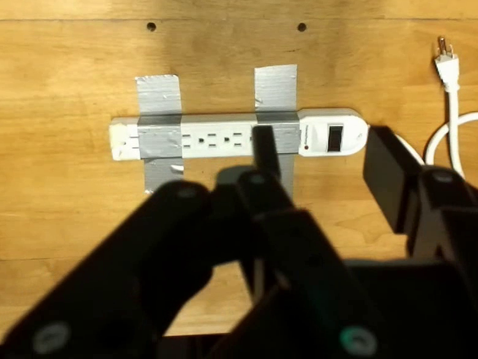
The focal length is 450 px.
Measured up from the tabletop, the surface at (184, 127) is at 0.028 metres.
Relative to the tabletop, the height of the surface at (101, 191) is 0.000 metres.
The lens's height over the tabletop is 0.497 metres.
